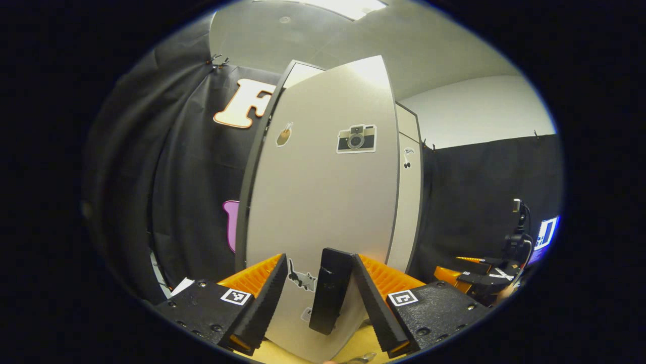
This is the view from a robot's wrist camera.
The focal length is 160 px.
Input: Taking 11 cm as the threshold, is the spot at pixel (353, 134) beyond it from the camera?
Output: Yes.
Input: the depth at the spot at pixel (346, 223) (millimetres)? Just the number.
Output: 155
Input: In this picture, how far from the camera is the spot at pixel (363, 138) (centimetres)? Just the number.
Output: 16.4
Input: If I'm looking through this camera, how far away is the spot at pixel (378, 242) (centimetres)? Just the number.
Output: 13.1
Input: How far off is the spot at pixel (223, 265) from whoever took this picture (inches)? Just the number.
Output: 20.4
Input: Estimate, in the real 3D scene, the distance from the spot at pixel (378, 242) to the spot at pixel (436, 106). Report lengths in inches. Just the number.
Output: 89.4
